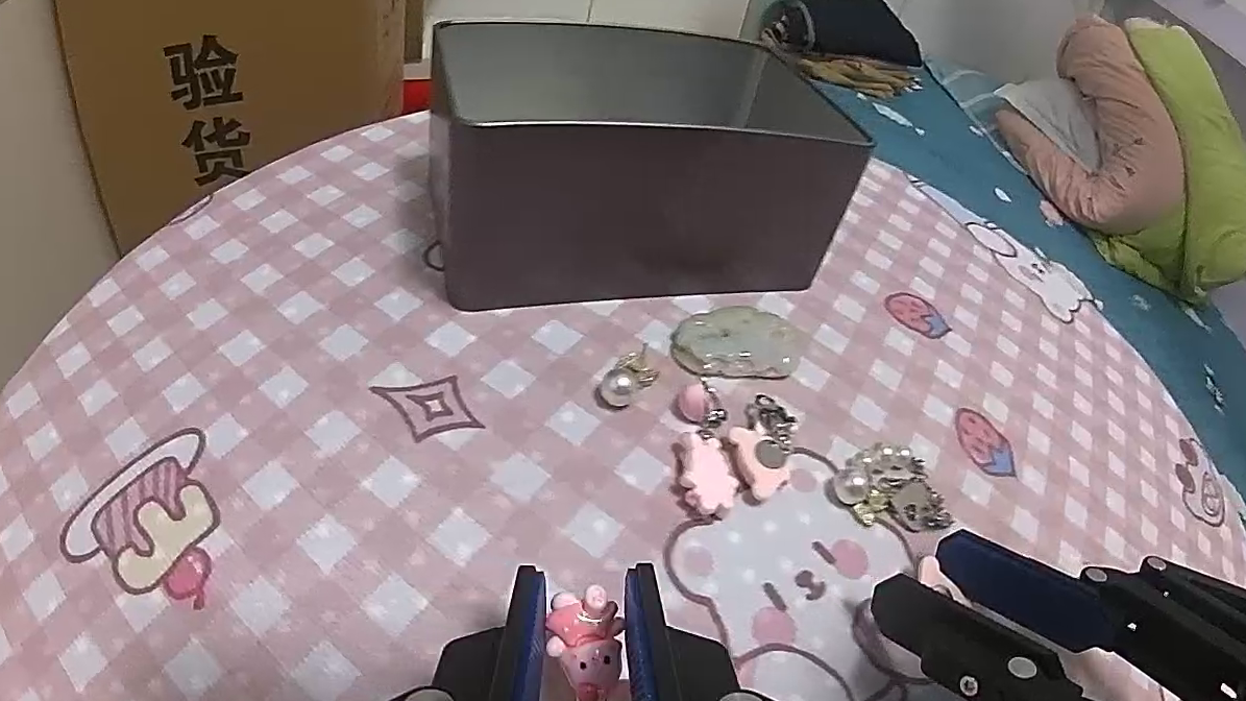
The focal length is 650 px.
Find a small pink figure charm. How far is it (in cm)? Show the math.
Location: (705, 475)
Edges: (685, 436), (722, 512)
Apparent span = sqrt((722 - 685)**2 + (512 - 436)**2) = 85 px
Actual span ~ 2.4 cm
Distance from the camera = focal length * actual span / apparent span = 650 * 2.4 / 85 = 18.4 cm
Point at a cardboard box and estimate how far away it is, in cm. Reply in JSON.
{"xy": [230, 4], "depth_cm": 55.2}
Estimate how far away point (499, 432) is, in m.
0.180
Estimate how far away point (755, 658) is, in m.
0.150
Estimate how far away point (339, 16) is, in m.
0.608
